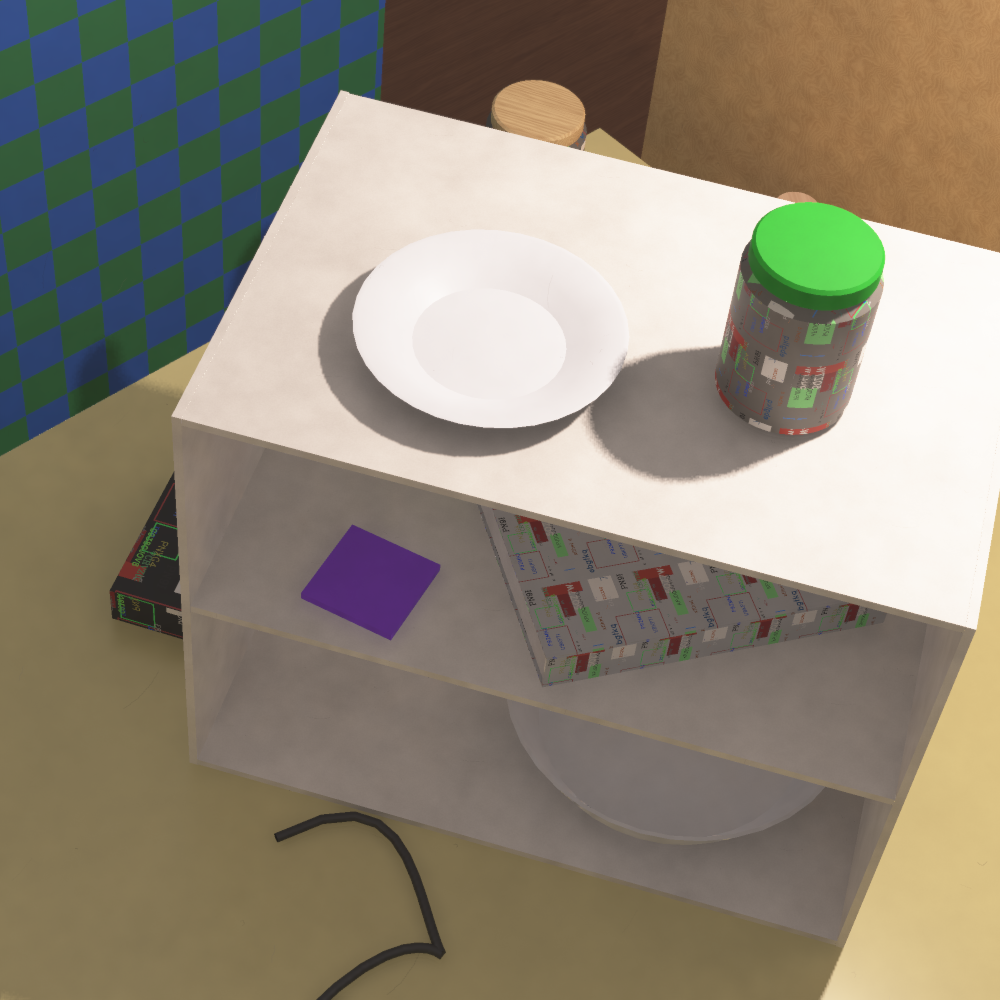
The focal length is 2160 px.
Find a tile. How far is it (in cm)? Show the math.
Position in the image: (370, 582)
Opposite edges: (325, 560), (416, 603)
Apparent size = √((416 − 325)² + (603 − 560)²) = 101 px
Real size ≈ 6.5 cm
Depth = focal length × real size ÷ apparent size = 2160 × 6.5 ÷ 101 = 139.0 cm
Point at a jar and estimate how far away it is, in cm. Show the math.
Position in the image: (800, 318)
Opposite edges: (775, 432), (827, 204)
Apparent size = √((827 − 775)² + (432 − 204)²) = 234 px
Real size ≈ 13.1 cm
Depth = focal length × real size ÷ apparent size = 2160 × 13.1 ÷ 234 = 120.9 cm
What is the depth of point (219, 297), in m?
2.232
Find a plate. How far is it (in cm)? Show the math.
Position in the image: (490, 328)
Opposite edges: (353, 328), (627, 328)
Apparent size = 627 − 353 = 274 px
Real size ≈ 15.9 cm
Depth = focal length × real size ÷ apparent size = 2160 × 15.9 ÷ 274 = 125.3 cm
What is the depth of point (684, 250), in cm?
132.6
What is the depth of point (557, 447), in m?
1.213
